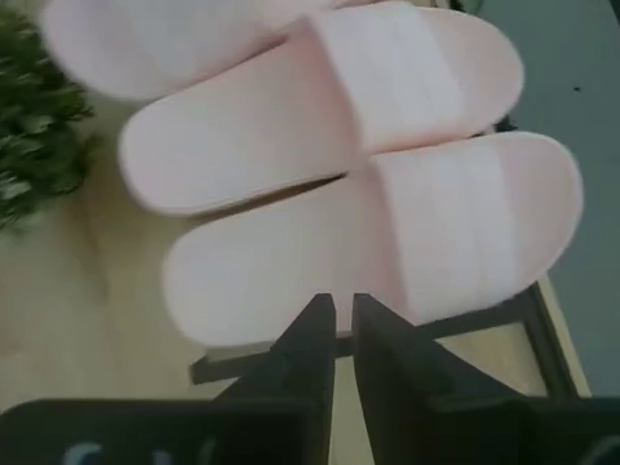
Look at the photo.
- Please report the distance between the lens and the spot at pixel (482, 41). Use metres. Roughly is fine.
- About 0.27 meters
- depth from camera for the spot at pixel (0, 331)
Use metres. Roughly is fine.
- About 0.41 meters
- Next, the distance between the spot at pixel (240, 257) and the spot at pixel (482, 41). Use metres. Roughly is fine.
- About 0.21 meters
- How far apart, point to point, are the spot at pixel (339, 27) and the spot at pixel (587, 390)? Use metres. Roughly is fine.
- About 0.40 meters
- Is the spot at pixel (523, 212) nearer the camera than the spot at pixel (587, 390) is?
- Yep
